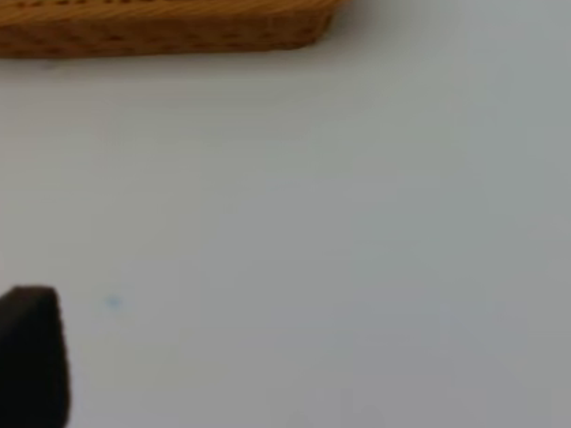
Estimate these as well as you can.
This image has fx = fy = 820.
### Horizontal alignment with the tan basket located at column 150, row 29 requires moving which way, left or right?
a) right
b) left
b

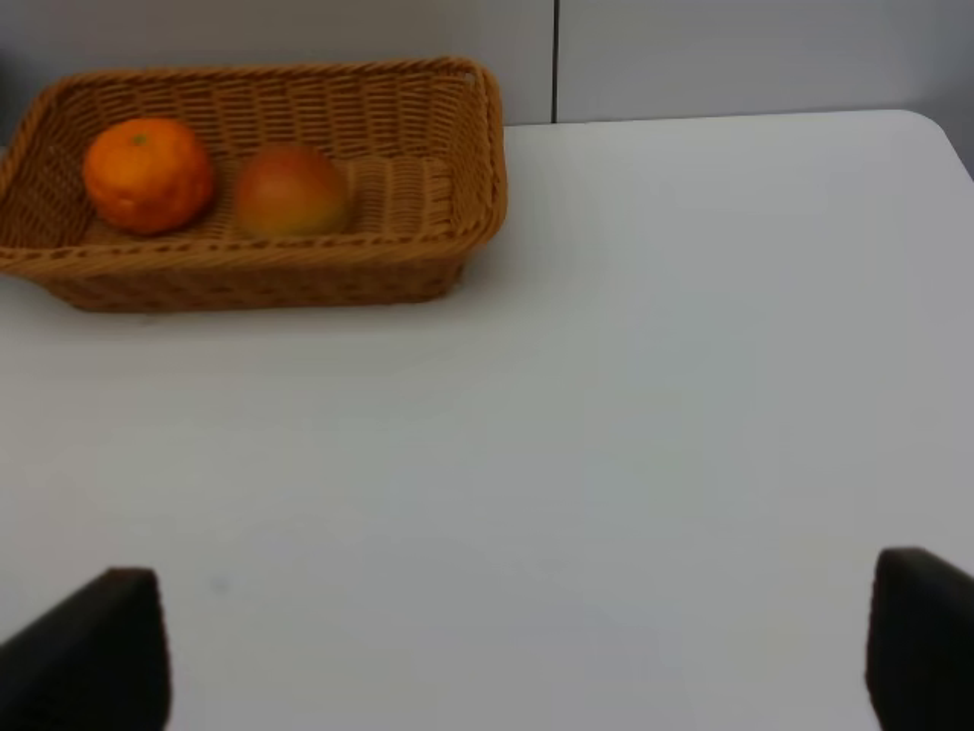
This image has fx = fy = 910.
### Horizontal alignment with the tan basket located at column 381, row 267 requires moving which way, left or right?
a) left
b) right
a

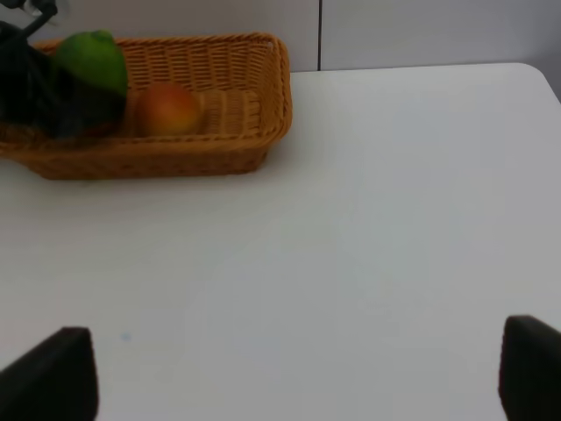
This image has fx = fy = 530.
### Horizontal alignment with the red-yellow peach located at column 166, row 109 requires moving which way, left or right?
a) left
b) right
a

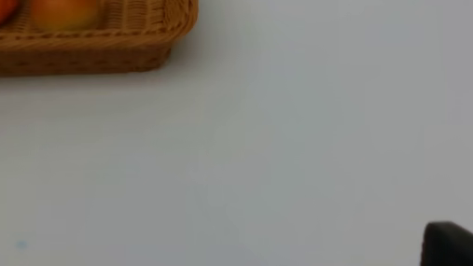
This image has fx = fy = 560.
### Horizontal alignment with the light orange-tan wicker basket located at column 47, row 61 requires moving which way, left or right?
a) left
b) right
a

